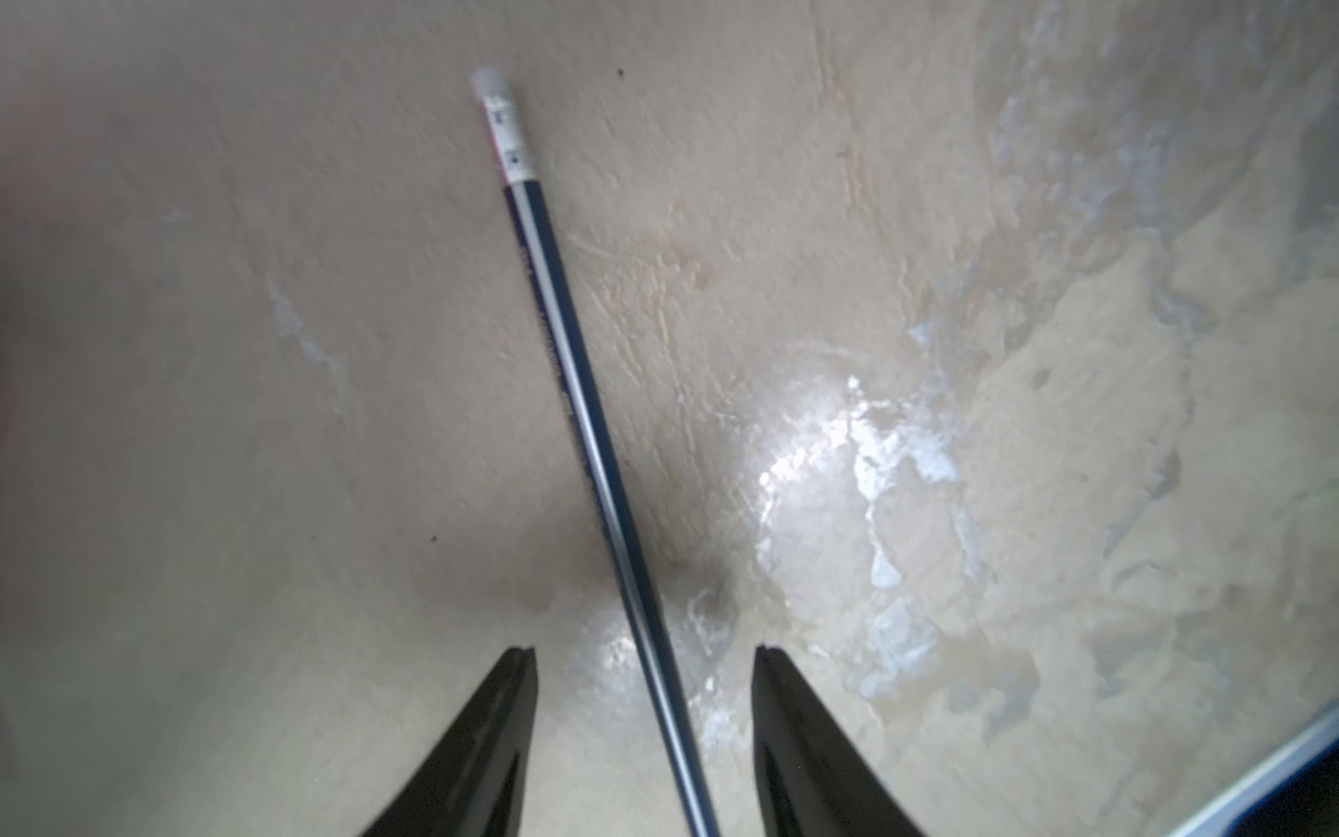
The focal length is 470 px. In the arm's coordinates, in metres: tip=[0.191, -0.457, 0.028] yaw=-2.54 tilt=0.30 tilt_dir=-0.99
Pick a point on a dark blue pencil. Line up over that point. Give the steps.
Dark blue pencil: pixel (595, 464)
Where the gripper would land: (654, 654)
Gap right in the picture ≈ -0.012 m
Gap up in the picture ≈ 0.040 m
Picture right, in the arm's axes = (cos(yaw), sin(yaw)) = (cos(-2.54), sin(-2.54)) = (-0.824, -0.566)
Picture up, in the arm's axes = (-sin(yaw), cos(yaw)) = (0.566, -0.824)
Move = gap right * picture right + gap up * picture up = -0.012 * (-0.824, -0.566) + 0.040 * (0.566, -0.824) = (0.033, -0.026) m
Target = tip + move = (0.191, -0.457) + (0.033, -0.026) = (0.224, -0.483) m
Distance to move = sqrt(0.033^2 + (-0.026)^2) = 0.042 m
Lined up before moving (within 0.02 m)? 0.042 >= 0.02, so no
